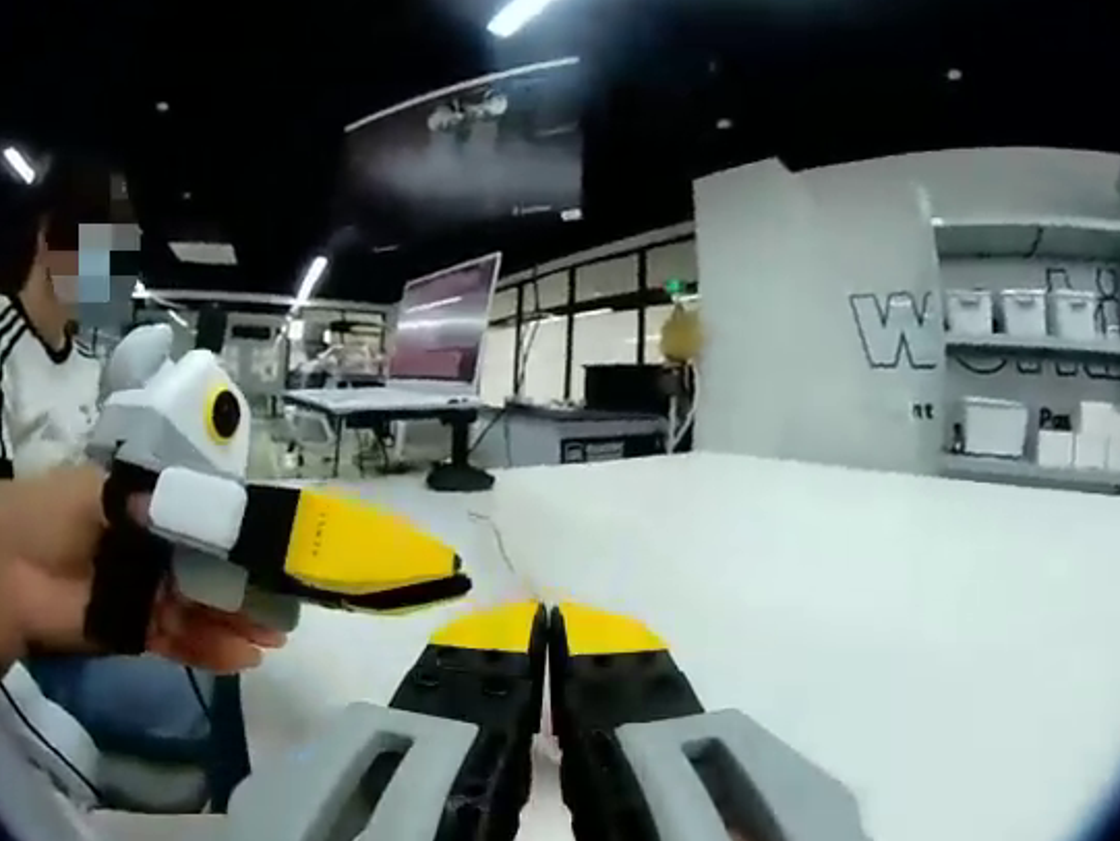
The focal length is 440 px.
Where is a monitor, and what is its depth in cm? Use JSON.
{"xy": [448, 305], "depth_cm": 79.1}
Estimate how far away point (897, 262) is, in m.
1.86
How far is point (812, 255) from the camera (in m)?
2.29
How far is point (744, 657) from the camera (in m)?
0.20
